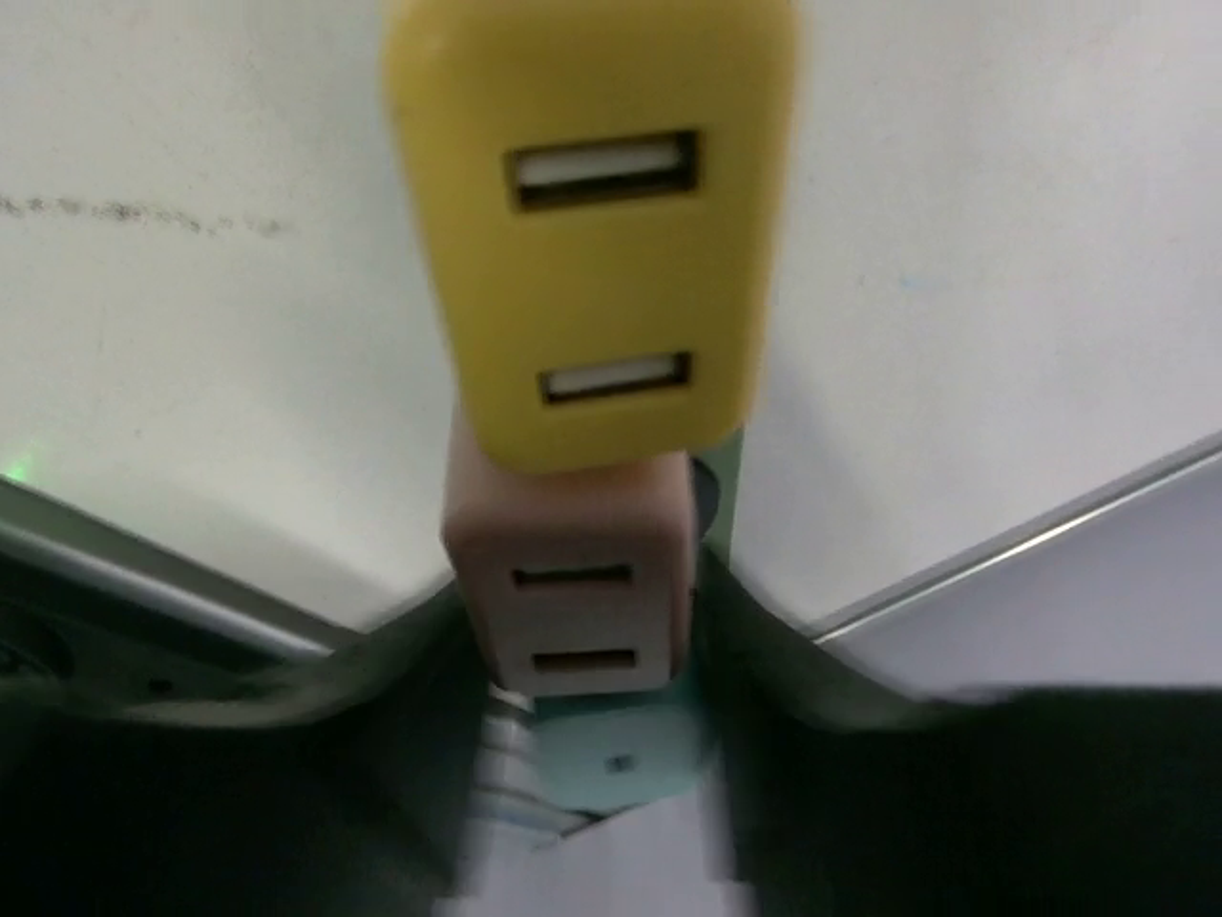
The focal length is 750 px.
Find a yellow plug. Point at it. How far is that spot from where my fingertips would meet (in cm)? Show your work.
Where the fingertips would meet: at (599, 548), depth ≈ 14.9 cm
Yellow plug: at (592, 144), depth ≈ 4.9 cm
Ahead = object depth − fingertip depth = 4.9 − 14.9 = -10.0 cm
Right of the fingertips ≈ 0.3 cm
Down from the fingertips ≈ -3.9 cm
Distance = √(ahead² + right² + down²) = √((-10.0)² + 0.3² + (-3.9)²) = 10.7 cm
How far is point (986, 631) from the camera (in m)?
0.318
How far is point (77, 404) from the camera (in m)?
0.144
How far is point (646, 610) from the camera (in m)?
0.092
